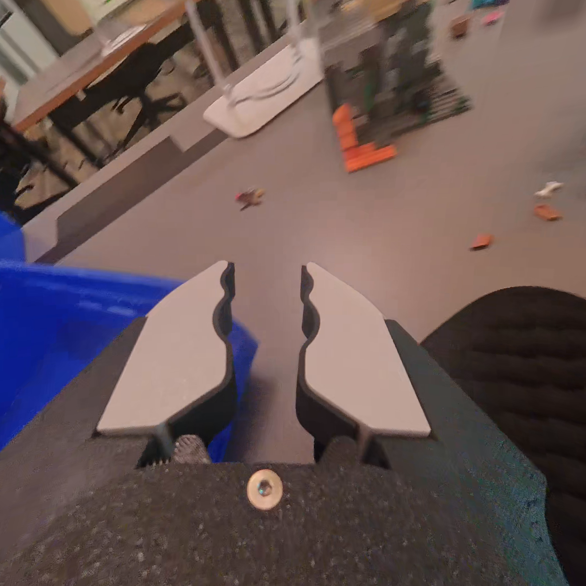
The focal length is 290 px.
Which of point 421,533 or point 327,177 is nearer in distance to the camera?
point 421,533

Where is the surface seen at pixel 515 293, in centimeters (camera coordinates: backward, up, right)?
(-19.3, 0.0, 13.6)

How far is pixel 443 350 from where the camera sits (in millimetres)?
189

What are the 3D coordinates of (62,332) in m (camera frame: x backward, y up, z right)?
(-0.331, -0.046, -0.276)

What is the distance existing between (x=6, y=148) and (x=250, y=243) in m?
1.720

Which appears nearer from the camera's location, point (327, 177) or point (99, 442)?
point (99, 442)

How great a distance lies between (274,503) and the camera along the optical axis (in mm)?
49

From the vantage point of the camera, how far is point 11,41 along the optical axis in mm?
2599

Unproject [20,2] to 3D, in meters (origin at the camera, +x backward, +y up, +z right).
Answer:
(-1.542, 1.687, -1.585)

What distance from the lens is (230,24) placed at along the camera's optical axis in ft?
8.965

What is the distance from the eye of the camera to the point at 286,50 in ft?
1.665

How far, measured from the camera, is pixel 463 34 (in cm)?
37.2

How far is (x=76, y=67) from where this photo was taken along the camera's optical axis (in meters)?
1.276

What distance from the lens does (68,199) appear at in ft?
1.702

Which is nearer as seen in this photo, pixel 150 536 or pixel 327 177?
pixel 150 536

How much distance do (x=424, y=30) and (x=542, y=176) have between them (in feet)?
0.662

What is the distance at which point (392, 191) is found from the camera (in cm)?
28.6

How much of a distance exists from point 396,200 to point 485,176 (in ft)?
0.234

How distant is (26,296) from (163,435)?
0.360 meters

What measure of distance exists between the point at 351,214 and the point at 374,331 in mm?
218

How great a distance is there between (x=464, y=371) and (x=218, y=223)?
0.925ft
